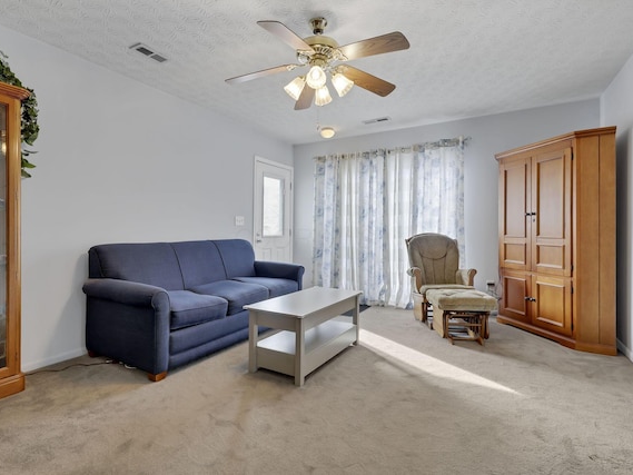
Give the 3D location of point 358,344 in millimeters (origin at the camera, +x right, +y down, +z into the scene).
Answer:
(406, 1040, 3360)

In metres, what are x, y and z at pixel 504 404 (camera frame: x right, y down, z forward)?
(1.20, 1.07, 2.25)

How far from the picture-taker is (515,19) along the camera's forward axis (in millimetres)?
2484

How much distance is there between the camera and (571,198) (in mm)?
3390

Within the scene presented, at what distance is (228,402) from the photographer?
86.5 inches

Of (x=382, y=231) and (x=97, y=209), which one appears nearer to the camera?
(x=97, y=209)

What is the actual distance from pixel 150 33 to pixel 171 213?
1804 mm

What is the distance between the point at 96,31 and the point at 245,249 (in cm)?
273

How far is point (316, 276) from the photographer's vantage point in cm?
573

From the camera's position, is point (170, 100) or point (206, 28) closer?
point (206, 28)

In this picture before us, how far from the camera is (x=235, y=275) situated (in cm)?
422

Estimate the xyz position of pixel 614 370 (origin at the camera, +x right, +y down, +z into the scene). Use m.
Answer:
(2.37, 1.06, 2.83)

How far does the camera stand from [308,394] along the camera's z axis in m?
2.33

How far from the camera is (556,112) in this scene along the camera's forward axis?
4208 millimetres

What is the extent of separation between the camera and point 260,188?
5213 mm

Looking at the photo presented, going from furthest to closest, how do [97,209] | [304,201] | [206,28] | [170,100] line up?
[304,201], [170,100], [97,209], [206,28]

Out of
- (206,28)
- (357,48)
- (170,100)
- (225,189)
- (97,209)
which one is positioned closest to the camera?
(357,48)

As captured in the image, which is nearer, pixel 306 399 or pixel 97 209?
pixel 306 399

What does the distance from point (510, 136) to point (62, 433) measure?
17.1 feet

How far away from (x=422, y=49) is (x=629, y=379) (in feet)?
9.88

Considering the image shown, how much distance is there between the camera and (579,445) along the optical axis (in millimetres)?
1843

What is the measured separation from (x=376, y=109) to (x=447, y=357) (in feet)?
9.66

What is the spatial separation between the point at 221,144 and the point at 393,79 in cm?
228
